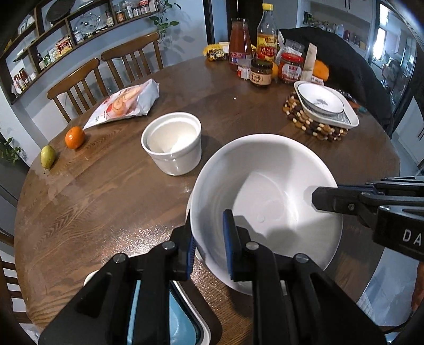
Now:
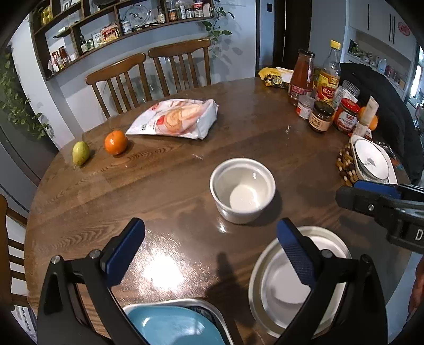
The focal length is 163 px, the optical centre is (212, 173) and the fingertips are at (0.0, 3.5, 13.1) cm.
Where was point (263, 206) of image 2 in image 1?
[188, 144]
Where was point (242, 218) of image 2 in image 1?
[181, 167]
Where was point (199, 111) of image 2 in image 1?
[139, 90]
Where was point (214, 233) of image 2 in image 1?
[158, 189]
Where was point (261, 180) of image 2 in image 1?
[191, 128]
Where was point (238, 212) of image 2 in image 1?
[168, 154]
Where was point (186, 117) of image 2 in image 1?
[128, 98]
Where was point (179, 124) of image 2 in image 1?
[123, 105]
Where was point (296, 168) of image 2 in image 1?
[237, 119]
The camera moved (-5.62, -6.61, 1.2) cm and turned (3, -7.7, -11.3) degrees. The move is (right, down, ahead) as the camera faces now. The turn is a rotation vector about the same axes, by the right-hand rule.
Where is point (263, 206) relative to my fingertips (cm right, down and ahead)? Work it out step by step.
In image 1: (188, 144)
Lens distortion: small
With the camera's turn undone = (188, 144) rotated by (-3, 7.7, 11.3) degrees = (215, 151)
Disparity in y = 151 - 206 = -55 px
Pixels from centre = 151 - 173 = -22 px
Depth = (focal length * move down - pixels from centre * move ahead) / disparity = (163 * (-6.61) - (-22) * 1.2) / (-55) = (-1077.43 - (-26.4)) / (-55) = -1051.03 / (-55) = 19.1 cm
Right of the camera: about 6.2 cm
Down from the camera: about 4.1 cm
From the fingertips = (right, down, depth) - fingertips = (6.2, 4.1, 19.1) - (0.0, 3.5, 13.1) = (6.2, 0.6, 6.0) cm
Between the fingers? no
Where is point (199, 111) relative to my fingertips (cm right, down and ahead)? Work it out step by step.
In image 1: (139, 90)
Lens distortion: too large to triangulate
Depth by eye: about 32.3 cm
Right of the camera: about -2.8 cm
Down from the camera: about -13.0 cm
From the fingertips = (right, down, depth) - fingertips = (-2.8, -13.0, 32.3) - (0.0, 3.5, 13.1) = (-2.8, -16.5, 19.2) cm
Between the fingers? no
